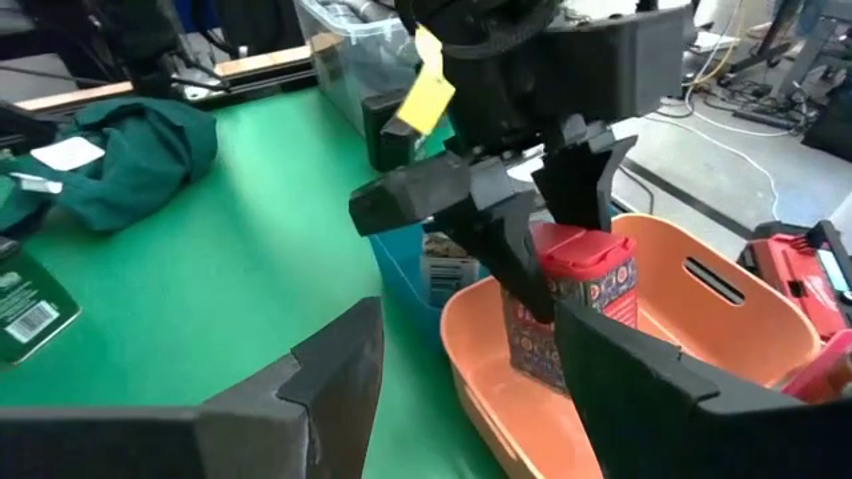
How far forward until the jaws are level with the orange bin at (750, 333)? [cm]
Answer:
15.4 centimeters.
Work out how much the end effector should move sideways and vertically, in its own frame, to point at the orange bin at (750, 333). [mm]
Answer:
Right 203 millimeters and down 104 millimeters.
